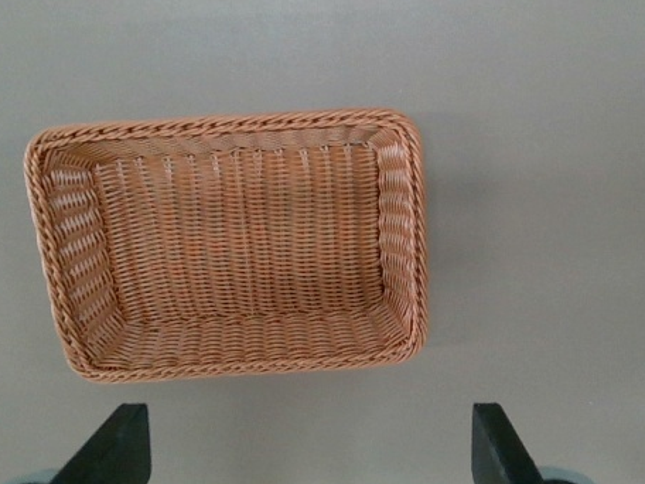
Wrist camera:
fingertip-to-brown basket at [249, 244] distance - 39.8 cm.
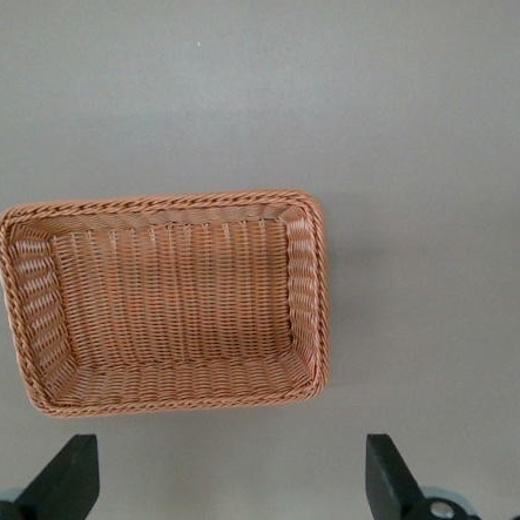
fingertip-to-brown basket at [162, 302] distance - 40.3 cm.
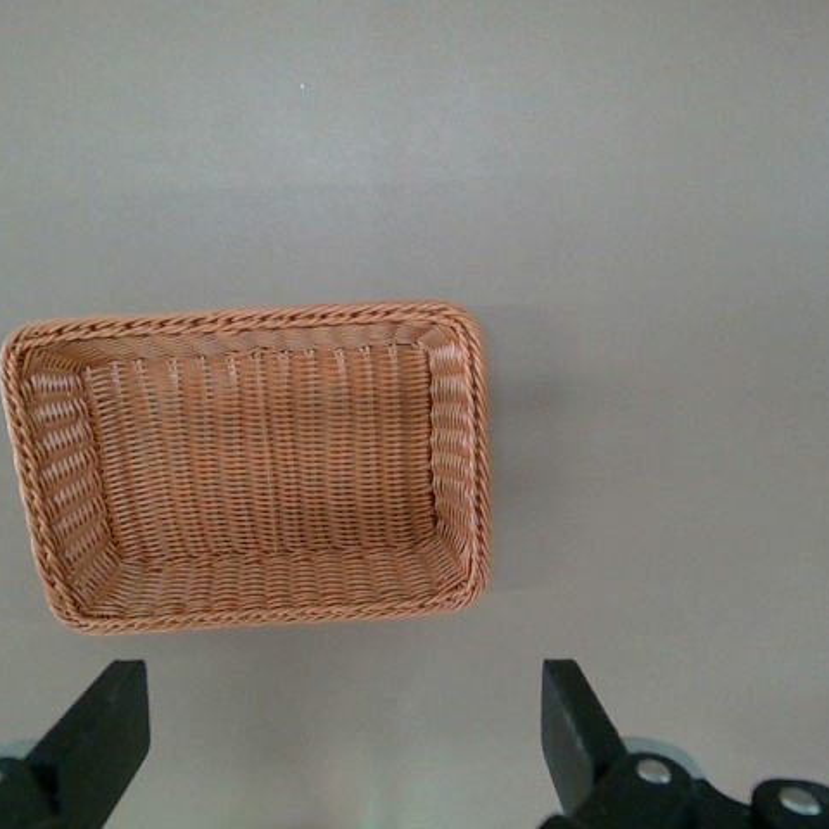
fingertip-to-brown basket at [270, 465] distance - 39.8 cm.
